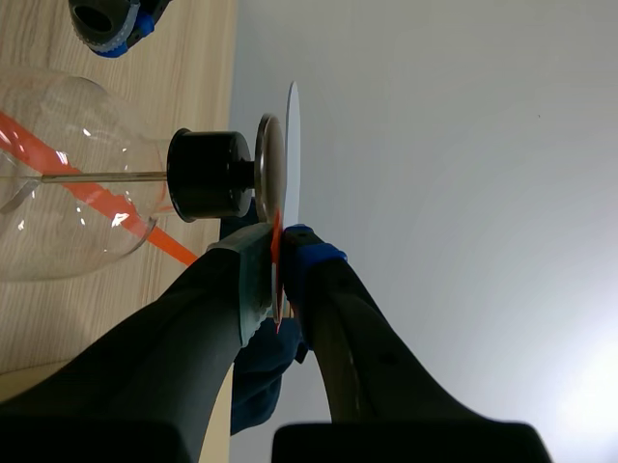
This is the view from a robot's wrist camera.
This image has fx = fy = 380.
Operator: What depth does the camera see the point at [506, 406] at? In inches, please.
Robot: around 57.5 inches
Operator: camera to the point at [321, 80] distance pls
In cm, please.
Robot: around 94.4 centimeters
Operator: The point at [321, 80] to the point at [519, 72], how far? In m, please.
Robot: around 0.495 meters
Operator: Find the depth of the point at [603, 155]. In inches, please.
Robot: around 39.9 inches
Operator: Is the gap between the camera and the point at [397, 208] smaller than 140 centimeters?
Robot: yes
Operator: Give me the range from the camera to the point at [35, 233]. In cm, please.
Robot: around 17.1 centimeters
